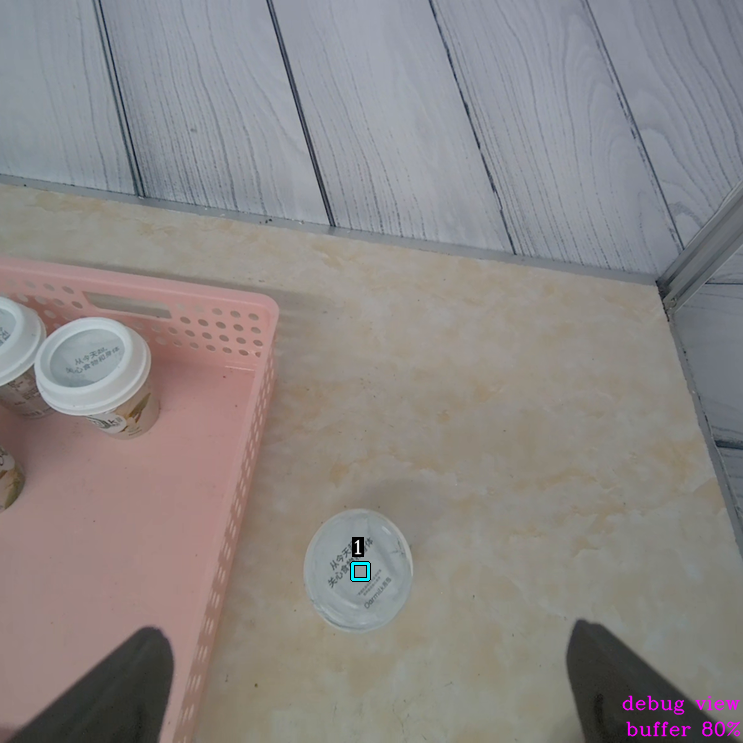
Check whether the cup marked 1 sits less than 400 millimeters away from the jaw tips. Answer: Yes.
